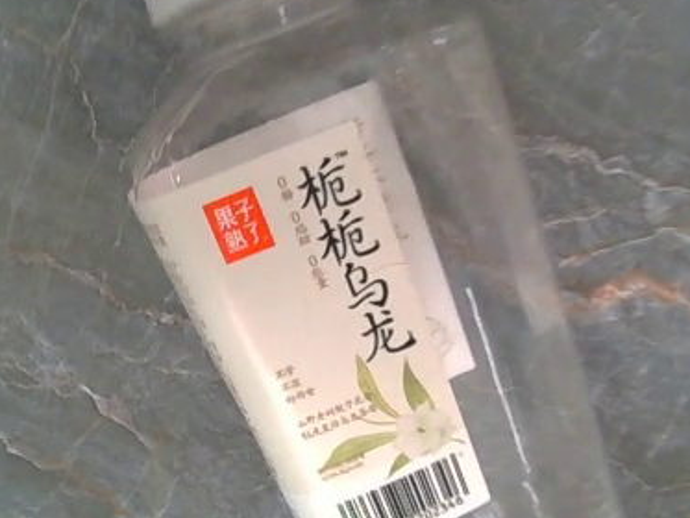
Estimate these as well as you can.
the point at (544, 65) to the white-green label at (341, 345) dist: 101 millimetres.
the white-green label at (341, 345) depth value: 130 millimetres.
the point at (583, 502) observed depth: 221 millimetres.
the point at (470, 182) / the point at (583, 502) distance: 107 millimetres.
